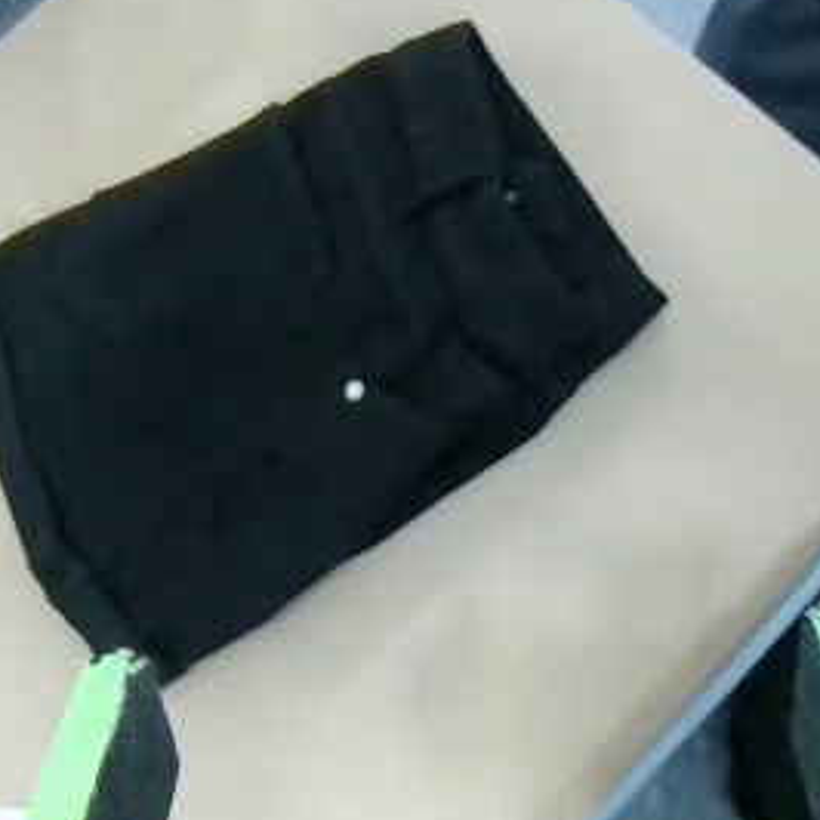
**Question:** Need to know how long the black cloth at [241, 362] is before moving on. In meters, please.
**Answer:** 0.326

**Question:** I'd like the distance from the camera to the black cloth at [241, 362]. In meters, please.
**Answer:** 0.525

